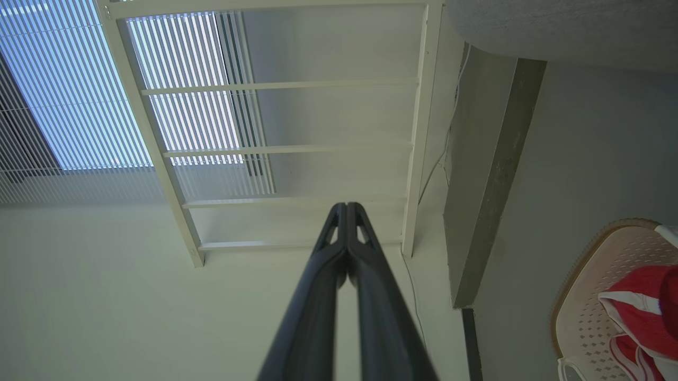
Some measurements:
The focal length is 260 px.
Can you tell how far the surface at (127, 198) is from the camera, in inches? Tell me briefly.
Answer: From where the picture was taken, the surface at (127, 198) is about 47.6 inches away.
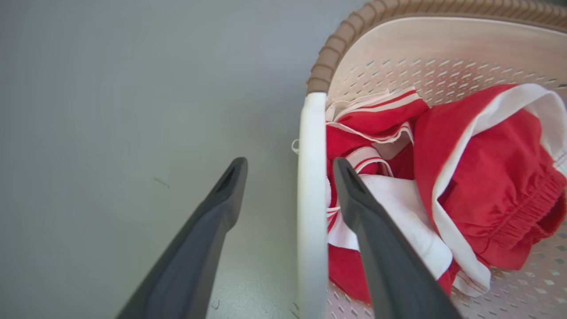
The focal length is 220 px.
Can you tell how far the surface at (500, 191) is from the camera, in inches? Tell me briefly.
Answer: From where the picture was taken, the surface at (500, 191) is about 5.9 inches away.
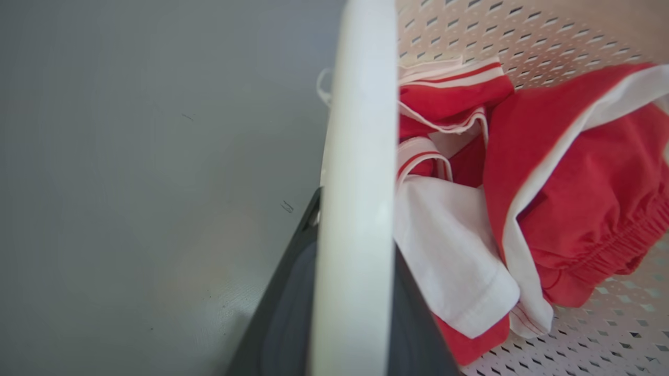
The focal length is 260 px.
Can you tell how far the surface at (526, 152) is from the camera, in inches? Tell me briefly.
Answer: From where the picture was taken, the surface at (526, 152) is about 5.2 inches away.
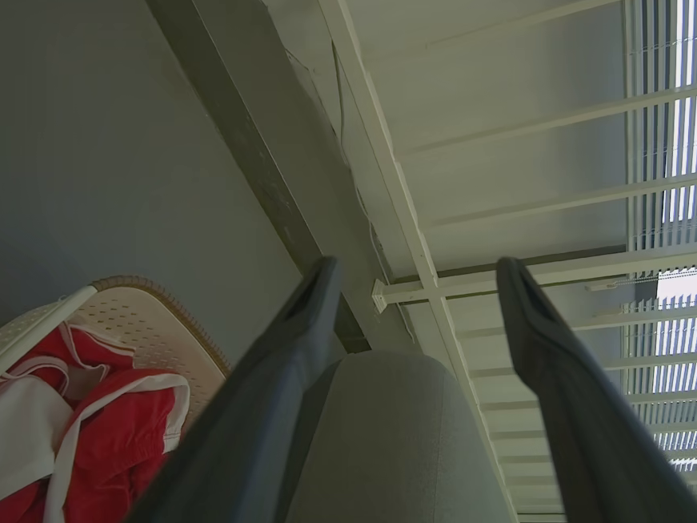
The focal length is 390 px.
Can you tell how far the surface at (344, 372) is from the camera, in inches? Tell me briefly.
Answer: From where the picture was taken, the surface at (344, 372) is about 30.6 inches away.
